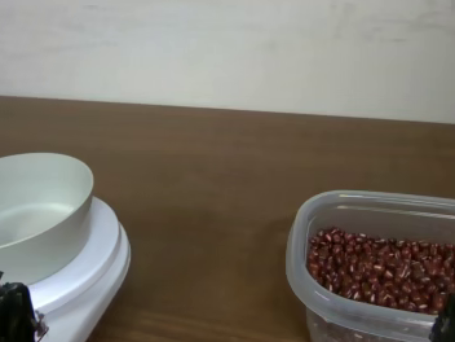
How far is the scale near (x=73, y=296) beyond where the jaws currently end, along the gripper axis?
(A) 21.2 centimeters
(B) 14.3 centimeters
(B) 14.3 centimeters
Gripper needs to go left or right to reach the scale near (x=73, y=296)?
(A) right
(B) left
(B) left
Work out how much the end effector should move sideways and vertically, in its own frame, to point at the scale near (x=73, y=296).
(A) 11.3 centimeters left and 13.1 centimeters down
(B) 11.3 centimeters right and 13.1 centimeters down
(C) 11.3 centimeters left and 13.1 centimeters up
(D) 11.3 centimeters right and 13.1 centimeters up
(A) 11.3 centimeters left and 13.1 centimeters down
